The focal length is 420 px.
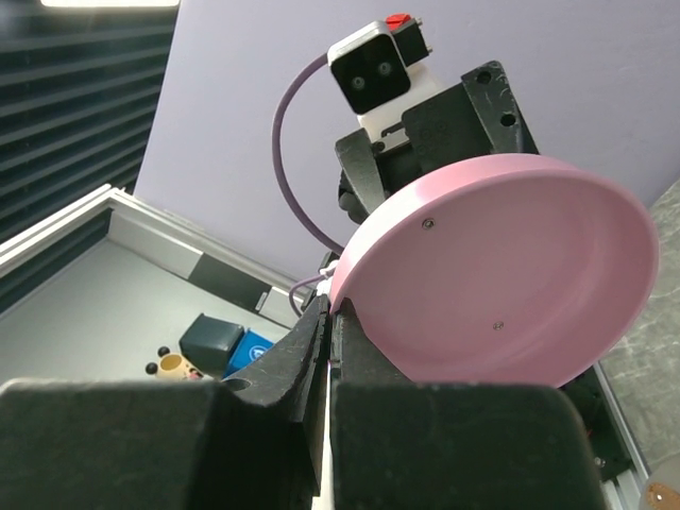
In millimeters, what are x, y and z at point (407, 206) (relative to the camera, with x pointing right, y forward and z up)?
(17, 119, 13)

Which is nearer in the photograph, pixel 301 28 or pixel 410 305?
pixel 410 305

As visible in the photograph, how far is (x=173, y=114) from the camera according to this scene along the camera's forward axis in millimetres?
824

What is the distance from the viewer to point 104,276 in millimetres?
3687

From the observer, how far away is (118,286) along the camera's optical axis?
366.7 cm

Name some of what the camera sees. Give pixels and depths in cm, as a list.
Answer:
- pink lid [499, 276]: 16.1 cm

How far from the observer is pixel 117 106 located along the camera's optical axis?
3081mm

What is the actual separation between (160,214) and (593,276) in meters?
0.939

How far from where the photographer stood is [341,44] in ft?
0.859

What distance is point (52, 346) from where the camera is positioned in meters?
3.156

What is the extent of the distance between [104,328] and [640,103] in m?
3.746

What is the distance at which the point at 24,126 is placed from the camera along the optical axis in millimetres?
2485

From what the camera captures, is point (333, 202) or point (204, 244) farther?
point (204, 244)

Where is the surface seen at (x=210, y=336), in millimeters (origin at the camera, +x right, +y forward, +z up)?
(-955, 2901, -581)

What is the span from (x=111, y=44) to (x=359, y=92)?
3.199 meters

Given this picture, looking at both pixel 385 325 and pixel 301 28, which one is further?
pixel 301 28

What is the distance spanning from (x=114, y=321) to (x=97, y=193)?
117.64 inches

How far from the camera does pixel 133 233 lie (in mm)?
3950
